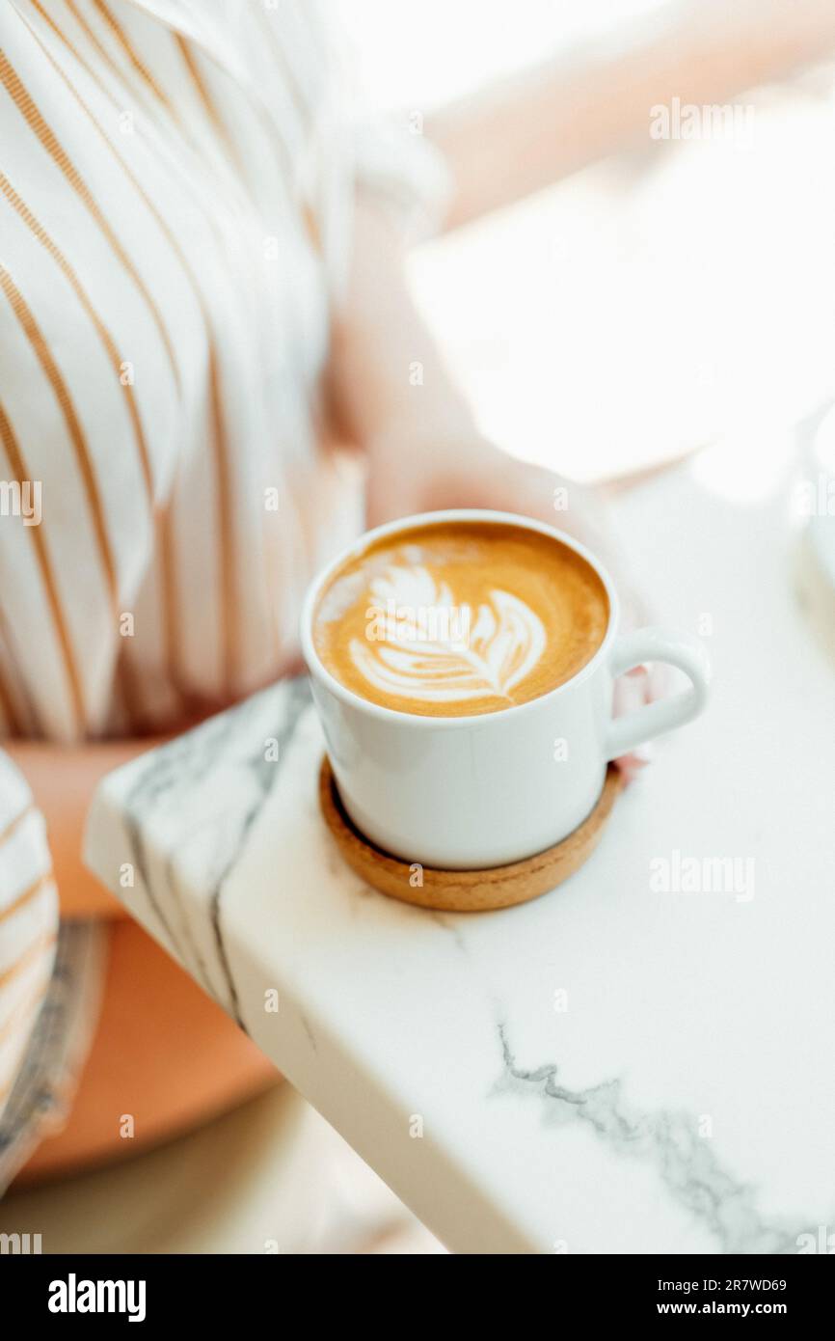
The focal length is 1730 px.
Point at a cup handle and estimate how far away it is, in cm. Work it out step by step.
Position in the image: (665, 707)
Edge pixels: (617, 758), (681, 633)
Span in the image = √((681 - 617)² + (758 - 633)²) = 140 px
Physical span ≈ 4.1 cm
Distance from the camera = focal length · physical span / span in the image = 1730 · 4.1 / 140 = 50.7 cm
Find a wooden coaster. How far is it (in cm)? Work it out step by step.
Position in the image: (464, 881)
Edge pixels: (340, 852), (584, 860)
Span in the image = √((584 - 340)² + (860 - 852)²) = 244 px
Physical span ≈ 7.3 cm
Distance from the camera = focal length · physical span / span in the image = 1730 · 7.3 / 244 = 51.8 cm
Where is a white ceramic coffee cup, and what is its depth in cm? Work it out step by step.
Position in the image: (491, 752)
Edge pixels: (337, 783), (708, 679)
Span in the image = √((708 - 337)² + (783 - 679)²) = 385 px
Physical span ≈ 11.1 cm
Distance from the camera = focal length · physical span / span in the image = 1730 · 11.1 / 385 = 49.9 cm
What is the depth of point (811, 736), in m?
0.554
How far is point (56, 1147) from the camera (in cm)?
68.8
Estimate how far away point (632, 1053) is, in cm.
48.2
